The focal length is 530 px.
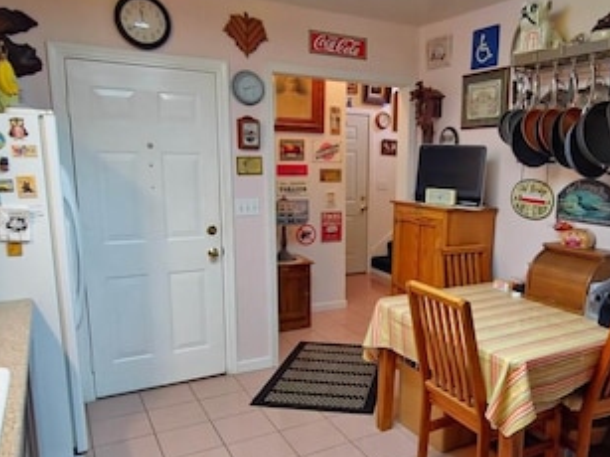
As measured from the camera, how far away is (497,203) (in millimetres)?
3226

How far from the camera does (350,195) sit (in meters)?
6.11

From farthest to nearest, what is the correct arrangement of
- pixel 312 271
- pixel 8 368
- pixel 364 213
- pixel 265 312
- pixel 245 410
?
1. pixel 364 213
2. pixel 312 271
3. pixel 265 312
4. pixel 245 410
5. pixel 8 368

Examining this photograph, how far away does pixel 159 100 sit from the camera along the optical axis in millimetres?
3298

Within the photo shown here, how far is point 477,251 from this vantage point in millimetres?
3161

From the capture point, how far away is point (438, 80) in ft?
12.3

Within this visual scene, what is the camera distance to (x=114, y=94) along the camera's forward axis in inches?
126

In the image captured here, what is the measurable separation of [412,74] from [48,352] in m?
2.94

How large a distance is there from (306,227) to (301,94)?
4.06ft

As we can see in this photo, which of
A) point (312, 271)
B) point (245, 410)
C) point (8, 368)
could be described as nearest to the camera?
point (8, 368)

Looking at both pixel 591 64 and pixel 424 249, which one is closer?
pixel 591 64

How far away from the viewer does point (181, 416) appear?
3080 mm

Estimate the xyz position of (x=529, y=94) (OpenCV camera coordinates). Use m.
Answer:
(1.30, -0.77, 2.92)

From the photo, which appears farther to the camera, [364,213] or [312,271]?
[364,213]

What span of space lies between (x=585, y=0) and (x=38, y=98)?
2.89 meters

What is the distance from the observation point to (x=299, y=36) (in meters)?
3.53

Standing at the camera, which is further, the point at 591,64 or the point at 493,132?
the point at 493,132

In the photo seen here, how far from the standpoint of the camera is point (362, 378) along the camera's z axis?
11.4 feet

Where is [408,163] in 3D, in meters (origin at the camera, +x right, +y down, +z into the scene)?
(0.83, -0.50, 4.06)

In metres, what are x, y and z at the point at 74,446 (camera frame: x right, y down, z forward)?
(-1.05, 1.03, 2.61)

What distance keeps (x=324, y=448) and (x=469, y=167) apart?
1.87 m

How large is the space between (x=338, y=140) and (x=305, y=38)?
68.9 inches

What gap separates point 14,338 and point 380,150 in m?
4.84
